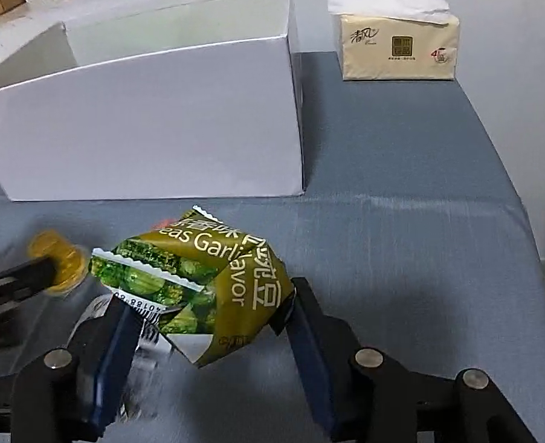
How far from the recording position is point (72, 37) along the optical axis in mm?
369

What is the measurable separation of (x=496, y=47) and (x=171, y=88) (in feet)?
1.701

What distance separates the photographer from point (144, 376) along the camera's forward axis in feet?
0.606

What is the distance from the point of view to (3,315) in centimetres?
13.0

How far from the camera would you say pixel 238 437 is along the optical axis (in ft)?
0.527

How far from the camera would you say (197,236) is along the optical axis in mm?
116

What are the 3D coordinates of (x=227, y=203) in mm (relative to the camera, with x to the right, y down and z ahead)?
(-33, -13, 271)

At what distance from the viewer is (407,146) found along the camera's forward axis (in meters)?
0.298

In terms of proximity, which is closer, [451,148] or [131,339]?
[131,339]

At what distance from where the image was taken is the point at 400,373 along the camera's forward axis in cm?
7.5

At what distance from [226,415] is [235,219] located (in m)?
0.135

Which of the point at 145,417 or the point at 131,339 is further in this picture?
the point at 145,417

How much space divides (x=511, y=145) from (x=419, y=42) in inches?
14.93

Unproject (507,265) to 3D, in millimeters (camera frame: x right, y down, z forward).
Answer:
(156, 31, 209)

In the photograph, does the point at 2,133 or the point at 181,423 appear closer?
the point at 181,423

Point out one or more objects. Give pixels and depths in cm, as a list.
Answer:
- green pea bag (211, 281): 10.7 cm
- tissue pack (396, 40): 34.0 cm

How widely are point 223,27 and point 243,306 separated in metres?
0.347

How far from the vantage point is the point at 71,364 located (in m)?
0.069
